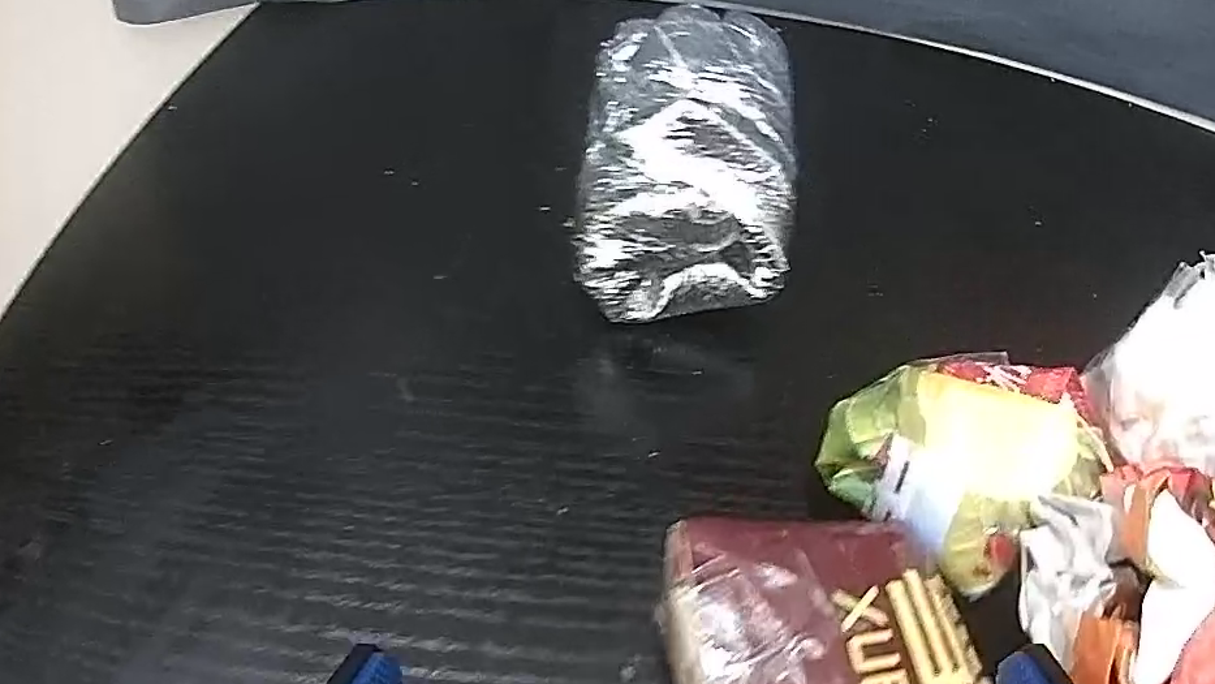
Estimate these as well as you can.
[request] Sweeping sideways from the photo's centre, which direction gets you to the edge without ever passing the maroon packet at (828, 672), left or right?
1. left
2. right
[reply] 1
[request] If the picture were mirrored top-to-bottom, would the maroon packet at (828, 672) then sit nearer the top edge than the foil roll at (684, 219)?
1. yes
2. no
[reply] 1
